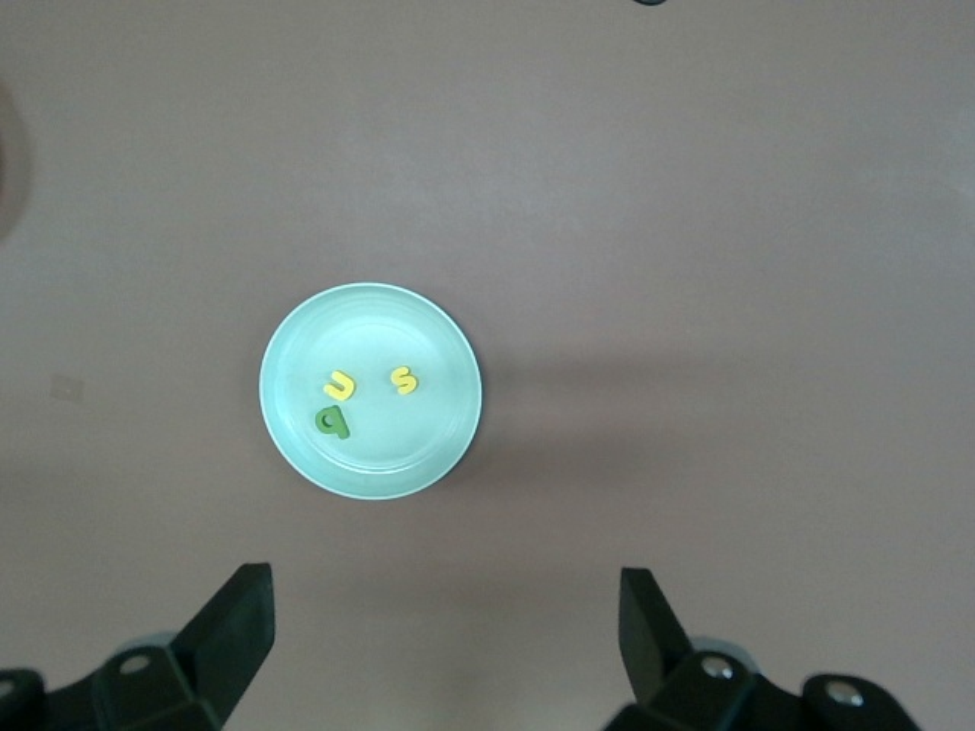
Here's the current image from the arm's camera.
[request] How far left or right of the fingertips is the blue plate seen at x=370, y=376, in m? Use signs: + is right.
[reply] -0.097
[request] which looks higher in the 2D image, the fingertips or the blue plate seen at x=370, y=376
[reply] the blue plate seen at x=370, y=376
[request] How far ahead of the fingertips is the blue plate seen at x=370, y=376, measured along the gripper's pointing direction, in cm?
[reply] 38.5
